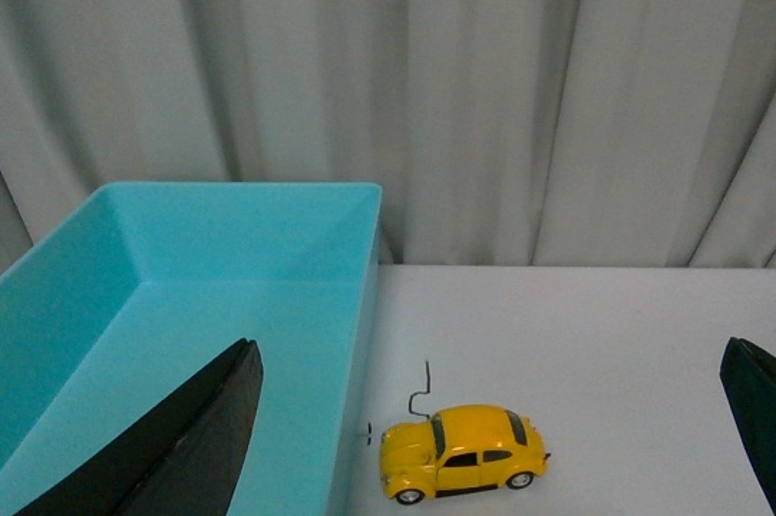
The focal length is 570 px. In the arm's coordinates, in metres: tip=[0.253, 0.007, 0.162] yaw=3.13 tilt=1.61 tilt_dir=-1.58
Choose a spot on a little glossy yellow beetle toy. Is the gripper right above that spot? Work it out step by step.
Little glossy yellow beetle toy: at (475, 447)
Where the gripper would land: below the picture
Error right in the picture ≈ 0.022 m
Error up in the picture ≈ 0.159 m
Picture right, in the arm's axes = (cos(yaw), sin(yaw)) = (cos(3.13), sin(3.13)) = (-1.000, 0.012)
Picture up, in the arm's axes = (-sin(yaw), cos(yaw)) = (-0.012, -1.000)
Move = error right × picture right + error up × picture up = 0.022 × (-1.000, 0.012) + 0.159 × (-0.012, -1.000) = (-0.024, -0.159) m
Target = tip + move = (0.253, 0.007) + (-0.024, -0.159) = (0.229, -0.152) m
Distance to move = √((-0.024)² + (-0.159)²) = 0.161 m
Lined up (within 0.02 m)? 0.161 ≥ 0.02, so no
